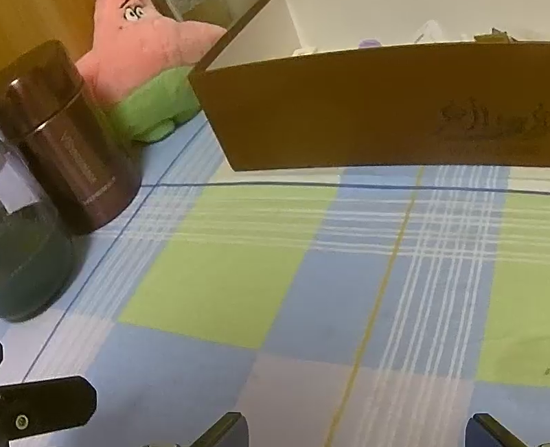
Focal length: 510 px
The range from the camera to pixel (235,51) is 526 mm.
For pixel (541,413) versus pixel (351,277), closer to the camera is pixel (541,413).
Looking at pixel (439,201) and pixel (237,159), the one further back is pixel (237,159).
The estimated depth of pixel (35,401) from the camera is 159 mm.
